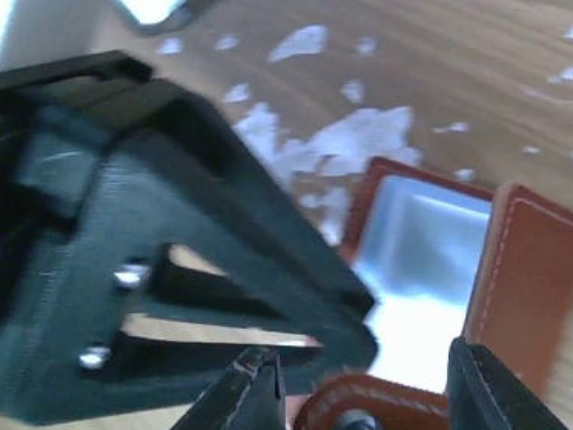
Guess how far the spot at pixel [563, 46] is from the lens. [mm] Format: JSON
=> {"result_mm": 195}
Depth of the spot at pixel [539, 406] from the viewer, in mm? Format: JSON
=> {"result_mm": 69}
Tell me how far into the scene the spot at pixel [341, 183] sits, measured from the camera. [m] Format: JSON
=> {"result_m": 0.235}
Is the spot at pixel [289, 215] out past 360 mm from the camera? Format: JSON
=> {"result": false}
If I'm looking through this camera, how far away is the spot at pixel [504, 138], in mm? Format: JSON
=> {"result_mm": 202}
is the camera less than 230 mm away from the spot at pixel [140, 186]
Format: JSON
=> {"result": true}
